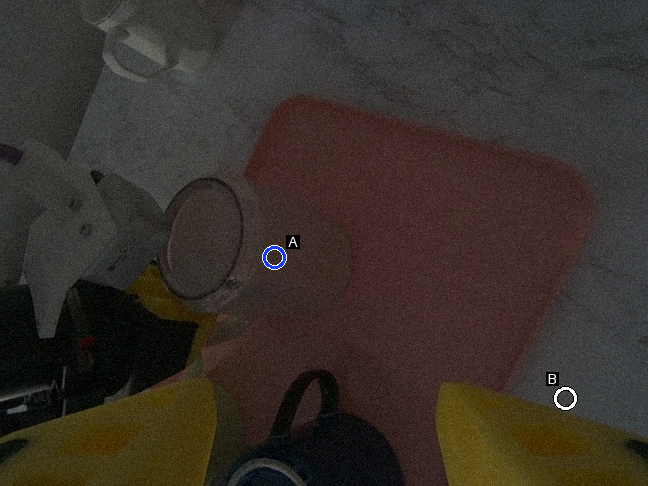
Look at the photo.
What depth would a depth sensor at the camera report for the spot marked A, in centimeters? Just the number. 22.9
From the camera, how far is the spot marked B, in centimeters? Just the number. 22.5
